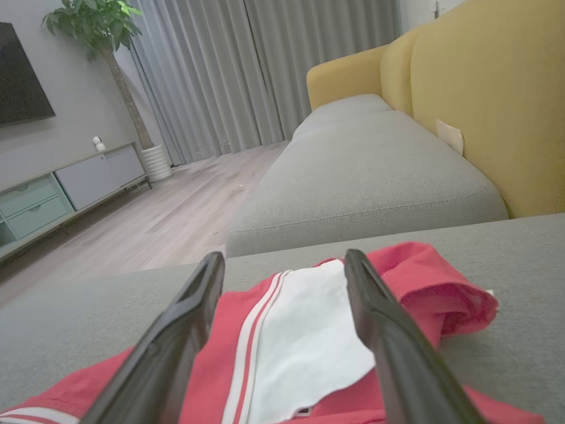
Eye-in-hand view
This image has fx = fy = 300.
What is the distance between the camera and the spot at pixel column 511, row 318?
Around 0.21 m
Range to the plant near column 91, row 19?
Around 2.76 m
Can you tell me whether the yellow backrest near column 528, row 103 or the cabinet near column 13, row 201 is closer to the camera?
The yellow backrest
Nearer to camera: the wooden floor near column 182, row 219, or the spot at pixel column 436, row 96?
The spot at pixel column 436, row 96
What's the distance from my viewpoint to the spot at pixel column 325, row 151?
Around 0.91 m
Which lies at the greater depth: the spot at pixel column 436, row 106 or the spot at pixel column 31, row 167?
The spot at pixel column 31, row 167
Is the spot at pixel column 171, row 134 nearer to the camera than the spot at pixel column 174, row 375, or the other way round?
The spot at pixel column 174, row 375
